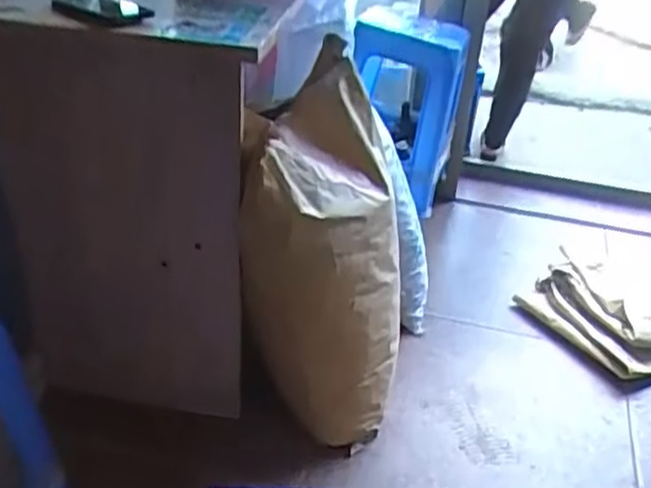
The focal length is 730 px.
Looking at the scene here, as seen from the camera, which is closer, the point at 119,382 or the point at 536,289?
the point at 119,382

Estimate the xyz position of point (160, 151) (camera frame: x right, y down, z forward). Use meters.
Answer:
(-0.248, -0.139, 1.103)

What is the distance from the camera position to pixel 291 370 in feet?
4.383

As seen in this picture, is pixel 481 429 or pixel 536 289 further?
pixel 536 289

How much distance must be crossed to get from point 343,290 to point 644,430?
2.466 ft

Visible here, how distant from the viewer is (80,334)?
1.386m

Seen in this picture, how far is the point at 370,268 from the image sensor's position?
1.273 metres

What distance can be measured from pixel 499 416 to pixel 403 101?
4.335ft

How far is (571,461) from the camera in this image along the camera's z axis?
1417 mm

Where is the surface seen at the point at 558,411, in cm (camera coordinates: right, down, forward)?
(49.1, 35.3, 154.7)

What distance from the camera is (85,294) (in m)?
1.355

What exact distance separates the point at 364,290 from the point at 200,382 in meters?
0.367

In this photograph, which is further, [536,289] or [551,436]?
[536,289]

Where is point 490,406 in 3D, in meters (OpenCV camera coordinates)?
(0.331, 0.326, 1.470)

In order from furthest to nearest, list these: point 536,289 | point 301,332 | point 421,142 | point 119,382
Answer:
1. point 421,142
2. point 536,289
3. point 119,382
4. point 301,332

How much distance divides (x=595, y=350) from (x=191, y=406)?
3.027 feet

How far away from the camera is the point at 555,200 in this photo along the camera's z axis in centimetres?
224.4

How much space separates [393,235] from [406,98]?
1257 mm

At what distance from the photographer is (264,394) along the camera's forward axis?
1389mm

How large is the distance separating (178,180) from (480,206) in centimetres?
123.7

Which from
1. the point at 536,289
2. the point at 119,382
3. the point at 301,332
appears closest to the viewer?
the point at 301,332

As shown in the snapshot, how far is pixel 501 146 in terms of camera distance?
8.213 feet

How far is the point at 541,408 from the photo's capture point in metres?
1.552
